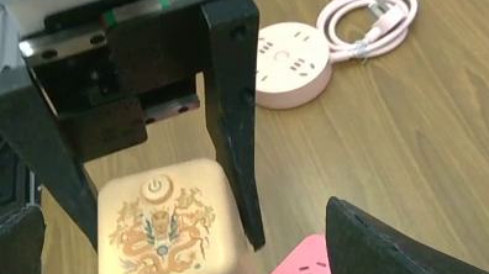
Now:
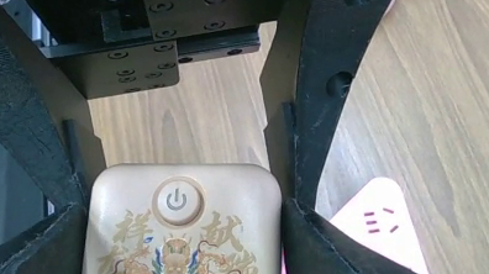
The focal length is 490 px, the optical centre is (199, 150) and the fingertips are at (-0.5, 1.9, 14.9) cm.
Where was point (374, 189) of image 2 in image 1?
[308, 245]
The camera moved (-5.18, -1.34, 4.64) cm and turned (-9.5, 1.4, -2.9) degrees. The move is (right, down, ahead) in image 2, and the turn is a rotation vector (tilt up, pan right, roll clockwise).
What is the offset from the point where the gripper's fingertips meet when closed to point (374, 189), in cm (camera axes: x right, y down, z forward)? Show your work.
In image 1: (308, 245)
Lens distortion: small
Without the rotation = (308, 245) rotated by (9.5, -1.4, 2.9) degrees = (291, 167)
Disparity in x = 291 - 374 = -83 px
Pixels from centre = 291 - 199 = 92 px
Depth = (focal length * move right - pixels from centre * move ahead) / disparity = (490 * (-5.18) - 92 * 4.64) / (-83) = (-2538.2 - 426.88) / (-83) = -2965.08 / (-83) = 35.7 cm
Right of the camera = (x - centre x) * depth / focal length = (374 - 199) * 35.7 / 490 = 12.8 cm
Down from the camera = (y - centre y) * depth / focal length = (189 - 150) * 35.7 / 490 = 2.8 cm
From the fingertips = (right, down, depth) - fingertips = (12.8, 2.8, 35.7) - (-0.5, 1.9, 14.9) = (13.3, 0.9, 20.8) cm
If I closed now, would that point be between the fingertips? no
